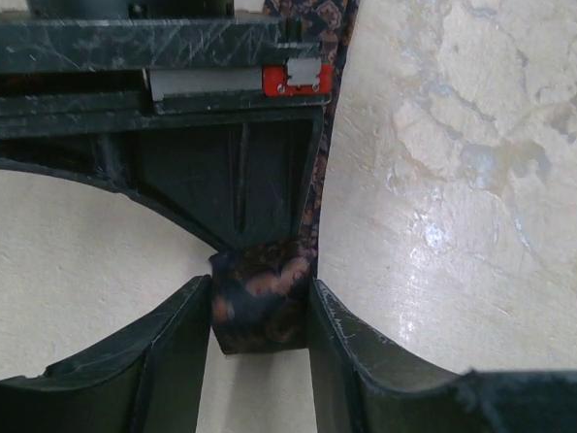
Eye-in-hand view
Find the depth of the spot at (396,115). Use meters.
~0.214 m
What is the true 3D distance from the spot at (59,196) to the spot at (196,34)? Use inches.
~5.2 in
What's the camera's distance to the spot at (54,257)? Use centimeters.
~18.4 cm
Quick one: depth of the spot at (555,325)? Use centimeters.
~19.3 cm
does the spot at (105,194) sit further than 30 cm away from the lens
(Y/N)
N
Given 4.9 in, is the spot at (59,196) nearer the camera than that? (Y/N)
N
